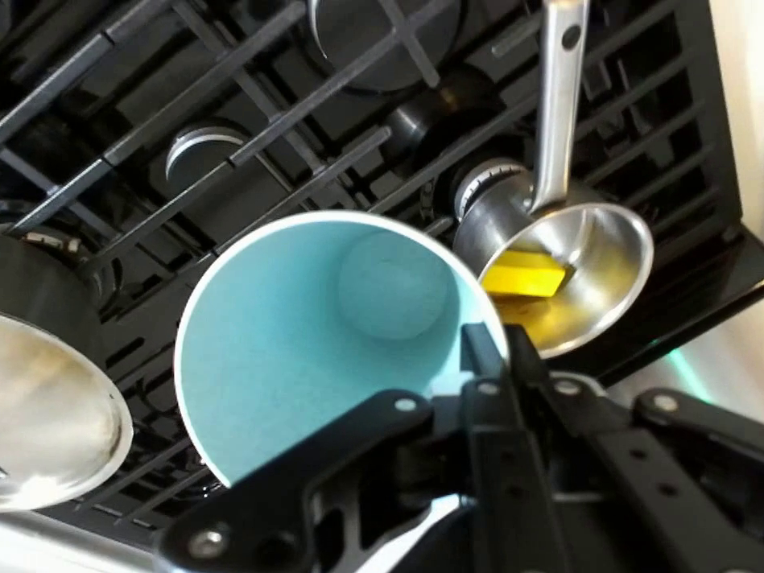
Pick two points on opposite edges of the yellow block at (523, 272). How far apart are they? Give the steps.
Physical size ≈ 3.7 cm
Edge pixels: (523, 295), (524, 252)
Apparent size = √((524 − 523)² + (295 − 252)²) = 43 px
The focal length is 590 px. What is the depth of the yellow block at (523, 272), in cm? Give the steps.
Depth = focal length × physical size ÷ apparent size = 590 × 3.7 ÷ 43 = 50.8 cm
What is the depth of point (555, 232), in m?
0.502
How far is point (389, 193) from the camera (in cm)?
47.2
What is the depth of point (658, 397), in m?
0.121
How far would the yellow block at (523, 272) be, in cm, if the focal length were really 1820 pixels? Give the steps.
Depth = focal length × physical size ÷ apparent size = 1820 × 3.7 ÷ 43 = 156.6 cm
